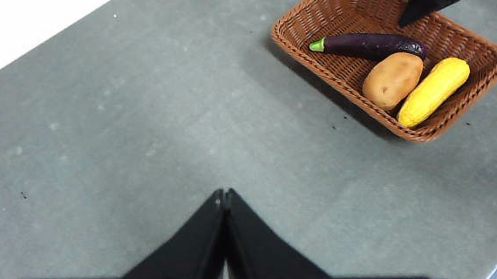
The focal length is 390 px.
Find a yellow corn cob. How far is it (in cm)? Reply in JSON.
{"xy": [433, 91], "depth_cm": 52.3}
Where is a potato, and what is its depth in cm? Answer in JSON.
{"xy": [392, 80], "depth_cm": 54.0}
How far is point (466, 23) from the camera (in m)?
0.658
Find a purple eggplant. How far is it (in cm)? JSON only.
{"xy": [371, 44], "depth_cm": 59.3}
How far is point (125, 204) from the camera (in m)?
0.573
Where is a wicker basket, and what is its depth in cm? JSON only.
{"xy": [292, 43], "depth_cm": 65.1}
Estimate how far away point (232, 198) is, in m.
0.121
